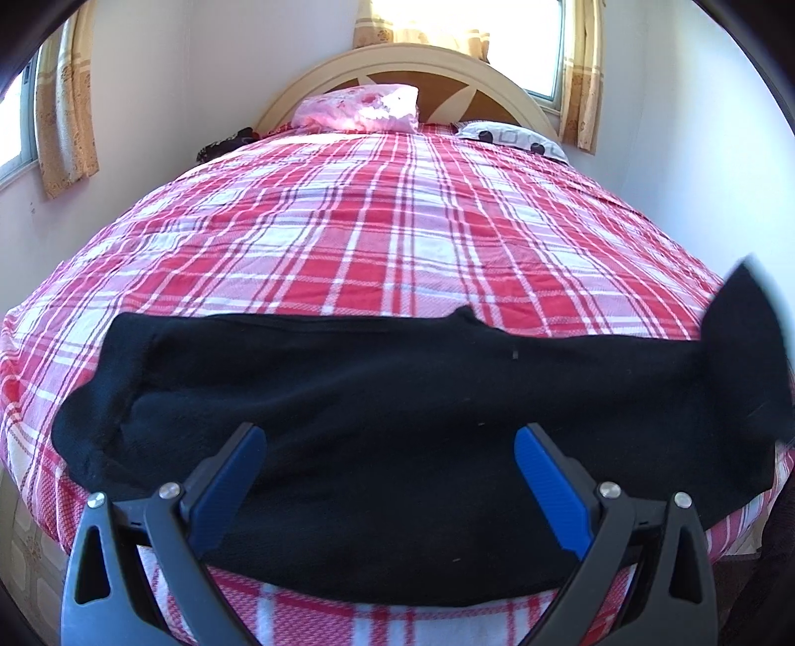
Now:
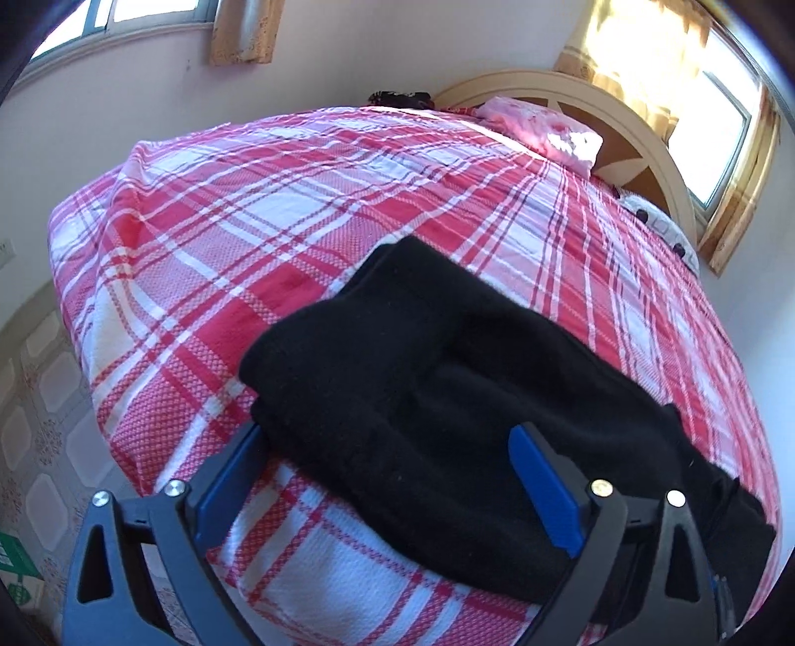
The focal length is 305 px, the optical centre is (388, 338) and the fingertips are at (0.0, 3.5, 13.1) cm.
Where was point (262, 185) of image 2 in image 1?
[73, 315]
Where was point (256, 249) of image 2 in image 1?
[71, 368]
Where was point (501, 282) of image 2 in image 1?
[223, 298]
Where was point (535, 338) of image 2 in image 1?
[204, 339]
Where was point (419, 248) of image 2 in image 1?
[122, 319]
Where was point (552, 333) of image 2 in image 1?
[222, 325]
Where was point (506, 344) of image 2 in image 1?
[179, 357]
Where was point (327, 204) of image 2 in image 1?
[107, 308]
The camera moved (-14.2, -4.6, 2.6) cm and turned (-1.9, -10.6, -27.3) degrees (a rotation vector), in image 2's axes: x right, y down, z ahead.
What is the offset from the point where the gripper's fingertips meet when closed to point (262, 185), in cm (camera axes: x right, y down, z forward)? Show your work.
In image 1: (73, 315)
Lens distortion: too large to triangulate
Estimated depth ~ 21.4 cm
Right of the camera ~ -10.4 cm
Down from the camera ~ -12.7 cm
Offset = (right, down, depth) - fingertips = (-10.4, -12.7, 21.4) - (0.0, 3.5, 13.1) = (-10.4, -16.2, 8.3) cm
Is that point where the fingertips would close? no
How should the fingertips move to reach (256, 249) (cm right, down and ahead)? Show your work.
In image 1: (71, 368)
Lens distortion: too large to triangulate
Estimated depth ~ 17.0 cm
Right of the camera ~ -8.2 cm
Down from the camera ~ -5.5 cm
Offset = (right, down, depth) - fingertips = (-8.2, -5.5, 17.0) - (0.0, 3.5, 13.1) = (-8.2, -9.0, 3.9) cm
Is that point where the fingertips would close? no
